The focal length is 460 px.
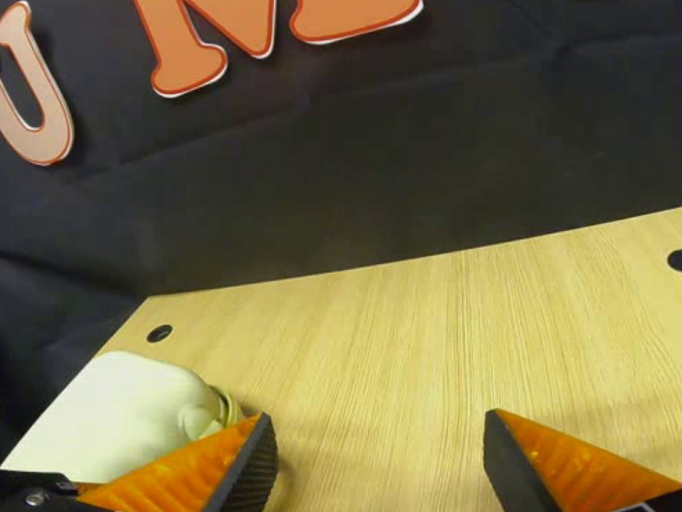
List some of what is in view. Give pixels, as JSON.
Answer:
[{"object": "suitcase", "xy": [122, 431]}]

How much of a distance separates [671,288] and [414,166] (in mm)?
377

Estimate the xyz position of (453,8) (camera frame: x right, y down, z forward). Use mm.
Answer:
(118, -301, 399)

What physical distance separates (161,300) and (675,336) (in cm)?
84.7

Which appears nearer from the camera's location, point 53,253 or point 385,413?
point 385,413

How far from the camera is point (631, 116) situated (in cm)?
44.3

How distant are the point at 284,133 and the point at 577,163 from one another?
0.39 metres

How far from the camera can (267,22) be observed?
43.8cm

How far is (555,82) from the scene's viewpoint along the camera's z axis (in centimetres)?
43.7

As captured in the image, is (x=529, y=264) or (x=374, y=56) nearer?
(x=374, y=56)

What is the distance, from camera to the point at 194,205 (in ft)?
2.14

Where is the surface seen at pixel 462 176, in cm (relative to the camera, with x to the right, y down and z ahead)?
(15.8, -11.7, 55.4)

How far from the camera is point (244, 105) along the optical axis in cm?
52.2

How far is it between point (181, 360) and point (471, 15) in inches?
26.10

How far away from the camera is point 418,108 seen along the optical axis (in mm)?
493

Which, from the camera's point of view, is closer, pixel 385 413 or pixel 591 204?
pixel 385 413

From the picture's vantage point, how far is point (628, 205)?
21.23 inches

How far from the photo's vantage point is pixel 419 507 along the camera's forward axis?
13.17 inches
